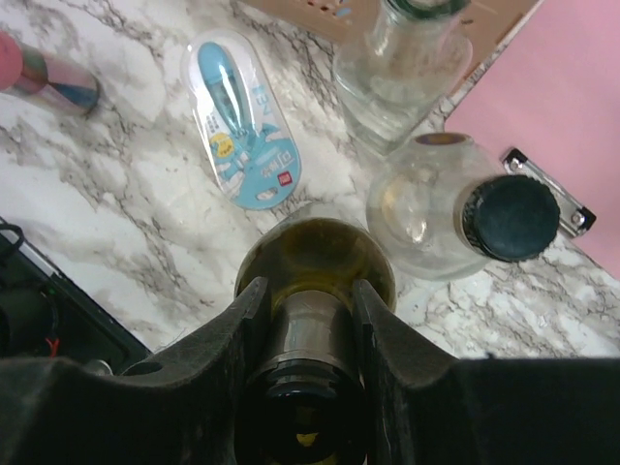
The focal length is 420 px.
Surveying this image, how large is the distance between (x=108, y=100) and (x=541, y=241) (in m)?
0.402

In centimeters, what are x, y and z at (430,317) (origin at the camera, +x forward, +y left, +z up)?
(38.4, -11.2, -7.9)

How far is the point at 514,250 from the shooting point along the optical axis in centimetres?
12.8

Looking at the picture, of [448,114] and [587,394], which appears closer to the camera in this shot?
[587,394]

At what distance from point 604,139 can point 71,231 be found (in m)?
0.501

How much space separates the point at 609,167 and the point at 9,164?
56.1 cm

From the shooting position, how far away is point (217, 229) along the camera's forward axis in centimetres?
40.2

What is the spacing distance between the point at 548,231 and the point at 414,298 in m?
0.267

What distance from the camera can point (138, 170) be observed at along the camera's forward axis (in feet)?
1.334

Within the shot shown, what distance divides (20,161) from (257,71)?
250 millimetres

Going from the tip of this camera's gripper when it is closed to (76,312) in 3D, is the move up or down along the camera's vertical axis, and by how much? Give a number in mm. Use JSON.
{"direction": "down", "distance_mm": 59}

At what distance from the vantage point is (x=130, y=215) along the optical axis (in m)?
0.411

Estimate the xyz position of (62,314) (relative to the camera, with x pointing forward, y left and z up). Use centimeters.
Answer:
(42.3, 24.4, -8.1)

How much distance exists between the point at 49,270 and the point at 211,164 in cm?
19.8

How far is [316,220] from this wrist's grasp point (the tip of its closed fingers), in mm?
49

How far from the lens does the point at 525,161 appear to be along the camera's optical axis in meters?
0.356

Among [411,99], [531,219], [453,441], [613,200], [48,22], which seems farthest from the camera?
[48,22]

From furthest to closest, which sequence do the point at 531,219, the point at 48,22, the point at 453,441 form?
1. the point at 48,22
2. the point at 531,219
3. the point at 453,441

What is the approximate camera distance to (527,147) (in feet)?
1.180

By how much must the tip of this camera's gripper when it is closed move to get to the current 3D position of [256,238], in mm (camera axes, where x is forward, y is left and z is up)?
(249, 52, 14)

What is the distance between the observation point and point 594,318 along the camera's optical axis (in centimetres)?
36.7

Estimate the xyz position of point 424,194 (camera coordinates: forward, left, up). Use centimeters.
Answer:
(20.0, -5.5, 1.8)

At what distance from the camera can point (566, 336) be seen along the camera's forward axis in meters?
0.371

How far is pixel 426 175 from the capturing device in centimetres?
20.4

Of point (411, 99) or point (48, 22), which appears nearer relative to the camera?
point (411, 99)

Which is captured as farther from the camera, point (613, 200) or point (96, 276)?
point (96, 276)

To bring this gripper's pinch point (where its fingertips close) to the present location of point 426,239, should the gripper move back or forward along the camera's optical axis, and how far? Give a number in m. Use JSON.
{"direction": "forward", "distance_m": 0.063}
